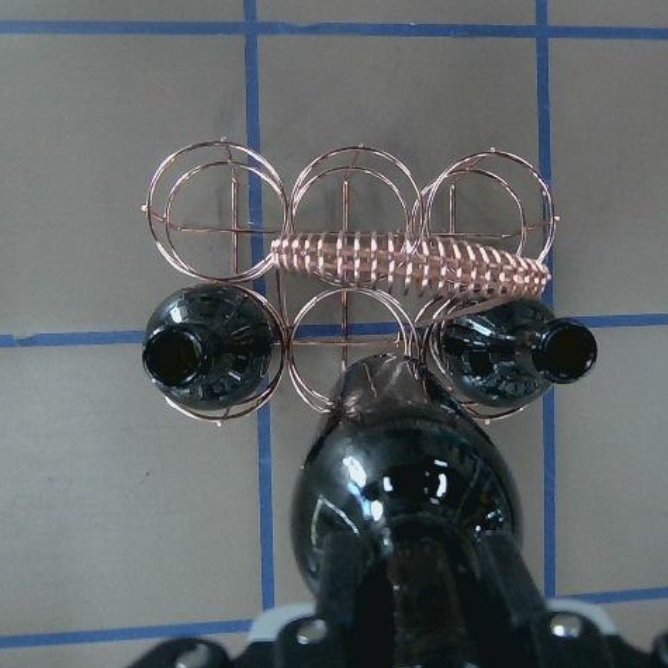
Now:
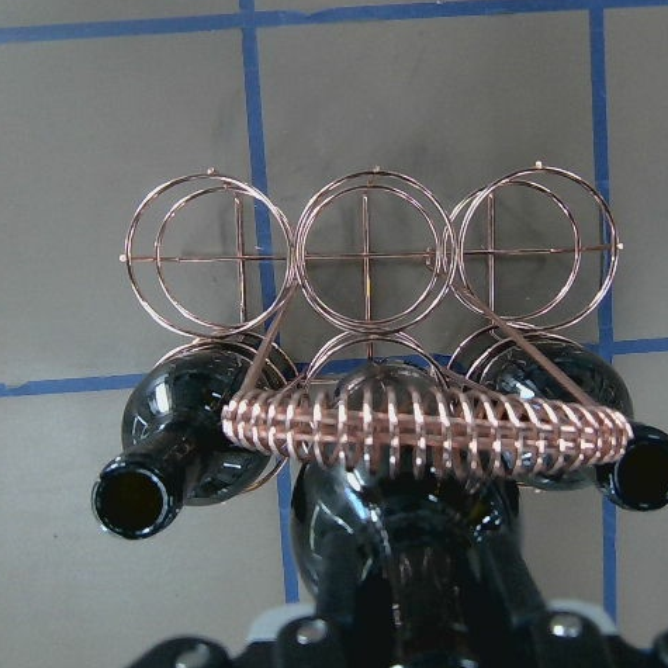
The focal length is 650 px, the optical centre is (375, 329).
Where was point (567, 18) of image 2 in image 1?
[518, 44]
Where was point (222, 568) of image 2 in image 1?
[204, 512]
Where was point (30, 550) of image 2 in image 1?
[25, 492]
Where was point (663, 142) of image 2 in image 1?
[596, 150]
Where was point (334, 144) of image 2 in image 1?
[320, 136]
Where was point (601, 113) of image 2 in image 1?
[545, 122]
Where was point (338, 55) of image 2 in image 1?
[326, 62]
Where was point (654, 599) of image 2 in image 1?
[588, 547]
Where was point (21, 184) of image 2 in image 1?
[41, 157]
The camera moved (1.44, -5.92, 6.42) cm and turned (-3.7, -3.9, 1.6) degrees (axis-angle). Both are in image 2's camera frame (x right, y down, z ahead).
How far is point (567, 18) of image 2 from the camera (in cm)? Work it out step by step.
Same point in image 1: (518, 44)
Lens distortion: small
With the camera's turn undone = (518, 44) rotated by (3.7, 3.9, -1.6) degrees = (561, -18)
Disparity in y = -18 - 18 = -36 px
Pixels from centre = -18 - 329 = -347 px
Depth = (focal length * move down - pixels from centre * move ahead) / disparity = (650 * (-5.92) - (-347) * 6.42) / (-36) = (-3848 - (-2227.74)) / (-36) = -1620.26 / (-36) = 45.0 cm
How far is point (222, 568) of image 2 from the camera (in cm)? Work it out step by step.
Same point in image 1: (204, 512)
Lens distortion: small
With the camera's turn undone = (204, 512) rotated by (3.7, 3.9, -1.6) degrees = (257, 469)
Disparity in y = 469 - 568 = -99 px
Pixels from centre = 469 - 329 = 140 px
Depth = (focal length * move down - pixels from centre * move ahead) / disparity = (650 * (-5.92) - 140 * 6.42) / (-99) = (-3848 - 898.8) / (-99) = -4746.8 / (-99) = 47.9 cm
